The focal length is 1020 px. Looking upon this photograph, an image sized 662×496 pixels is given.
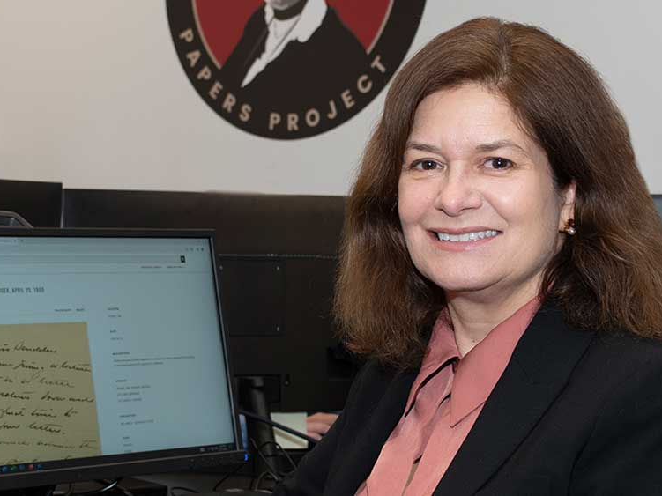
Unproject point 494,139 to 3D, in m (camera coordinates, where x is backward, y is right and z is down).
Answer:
(-1.26, 0.20, -0.13)

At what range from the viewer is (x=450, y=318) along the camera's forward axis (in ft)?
5.00

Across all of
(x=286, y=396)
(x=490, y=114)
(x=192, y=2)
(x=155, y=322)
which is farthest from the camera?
(x=192, y=2)

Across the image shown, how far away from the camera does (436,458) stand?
4.25 feet

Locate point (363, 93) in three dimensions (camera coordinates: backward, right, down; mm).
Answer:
(-3498, 111, -528)

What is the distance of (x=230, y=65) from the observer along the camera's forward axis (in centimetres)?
345

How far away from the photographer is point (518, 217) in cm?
127

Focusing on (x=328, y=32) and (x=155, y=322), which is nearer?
(x=155, y=322)

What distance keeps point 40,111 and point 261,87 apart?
73cm

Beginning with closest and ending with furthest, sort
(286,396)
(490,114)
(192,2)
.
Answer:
(490,114)
(286,396)
(192,2)

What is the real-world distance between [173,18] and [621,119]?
2355 mm

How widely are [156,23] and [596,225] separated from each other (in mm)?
2382

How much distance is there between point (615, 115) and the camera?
1.29 m

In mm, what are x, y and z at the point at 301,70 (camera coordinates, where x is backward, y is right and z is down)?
(-3481, -99, -607)

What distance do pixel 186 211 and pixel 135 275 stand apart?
387 millimetres

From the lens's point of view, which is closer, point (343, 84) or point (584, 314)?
point (584, 314)

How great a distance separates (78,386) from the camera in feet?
4.70

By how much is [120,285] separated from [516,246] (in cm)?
59

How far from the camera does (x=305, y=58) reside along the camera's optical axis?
348cm

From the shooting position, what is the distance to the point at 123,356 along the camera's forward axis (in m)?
1.48

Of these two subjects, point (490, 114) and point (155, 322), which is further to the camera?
point (155, 322)

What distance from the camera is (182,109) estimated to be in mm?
3398

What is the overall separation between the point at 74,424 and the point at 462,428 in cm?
54
